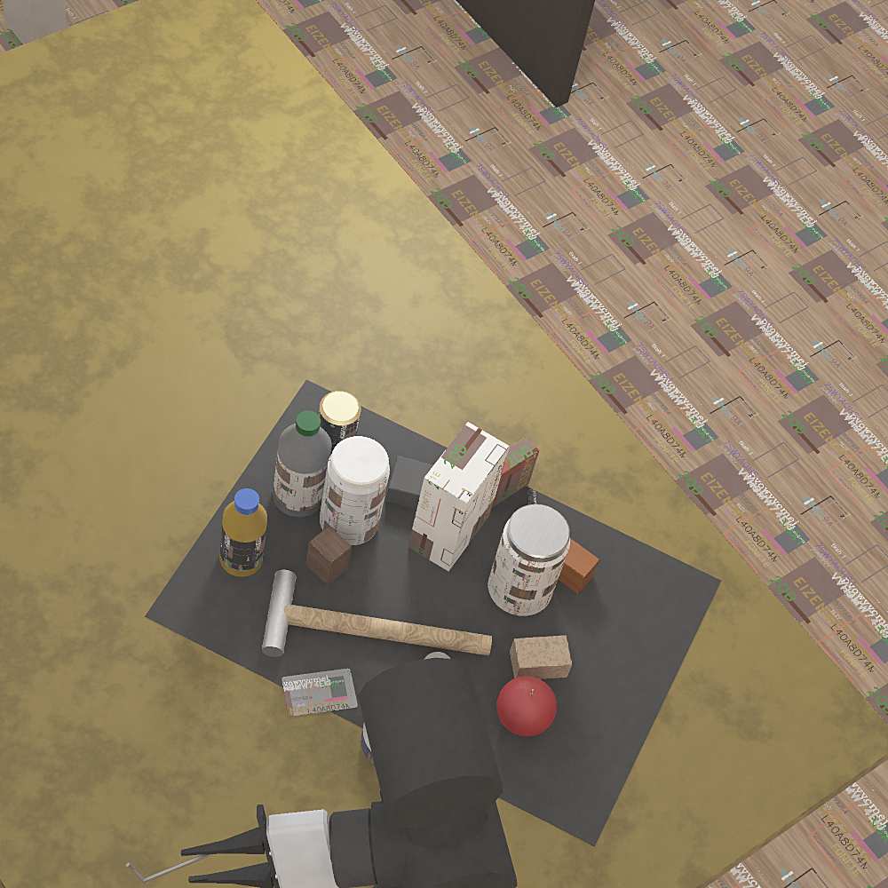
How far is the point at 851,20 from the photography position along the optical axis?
4.302 metres

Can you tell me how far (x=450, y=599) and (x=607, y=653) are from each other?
211 millimetres

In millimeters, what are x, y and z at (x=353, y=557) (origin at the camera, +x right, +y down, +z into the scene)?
(-116, 146, 2521)

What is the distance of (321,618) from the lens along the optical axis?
7.997 feet

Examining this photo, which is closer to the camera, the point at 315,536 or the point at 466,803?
the point at 466,803

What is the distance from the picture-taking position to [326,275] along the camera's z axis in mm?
2772

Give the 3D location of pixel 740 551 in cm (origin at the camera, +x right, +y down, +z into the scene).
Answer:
(52.7, 19.2, 348.9)

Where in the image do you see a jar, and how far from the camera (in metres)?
(529, 559), 2.393 metres

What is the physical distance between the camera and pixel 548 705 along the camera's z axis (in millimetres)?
2372

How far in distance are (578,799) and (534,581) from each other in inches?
10.66

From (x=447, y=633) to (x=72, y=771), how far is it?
48.7 cm

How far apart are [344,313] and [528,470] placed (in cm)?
36.7

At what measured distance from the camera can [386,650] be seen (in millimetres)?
2452

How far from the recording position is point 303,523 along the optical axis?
253.9cm

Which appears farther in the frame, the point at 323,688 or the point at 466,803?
the point at 323,688

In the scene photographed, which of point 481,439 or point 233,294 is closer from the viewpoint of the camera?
point 481,439

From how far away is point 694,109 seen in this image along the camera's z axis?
4.086m

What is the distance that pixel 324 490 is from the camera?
2476 mm
